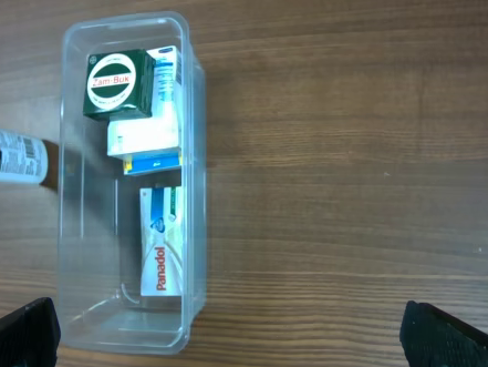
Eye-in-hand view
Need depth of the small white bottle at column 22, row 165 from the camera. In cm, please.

42.1 cm

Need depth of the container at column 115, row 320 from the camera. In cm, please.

38.9 cm

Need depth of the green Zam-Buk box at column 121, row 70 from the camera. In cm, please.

34.4 cm

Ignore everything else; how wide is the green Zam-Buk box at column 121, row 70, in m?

0.066 m

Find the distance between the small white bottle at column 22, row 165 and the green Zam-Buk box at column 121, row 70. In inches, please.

7.2 in

